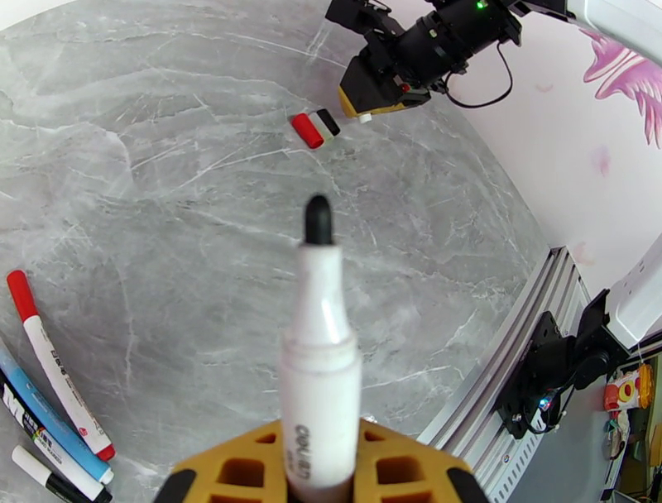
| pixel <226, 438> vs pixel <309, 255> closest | Pixel <309, 255> |
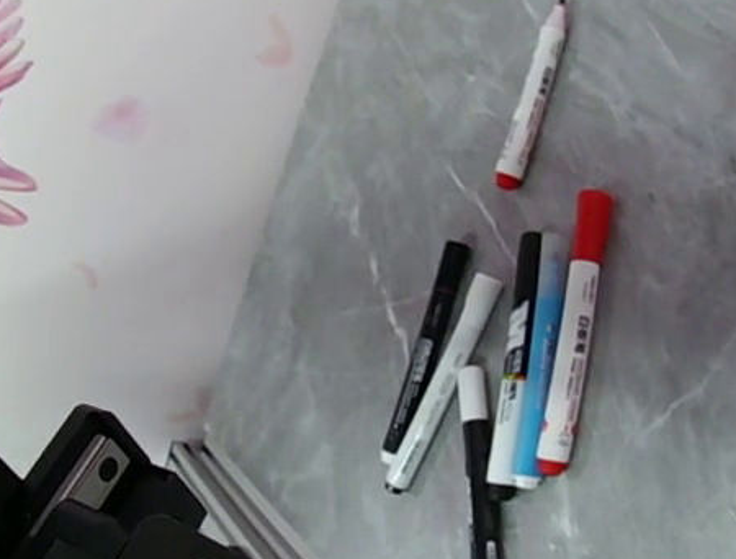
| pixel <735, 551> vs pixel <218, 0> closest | Pixel <735, 551> |
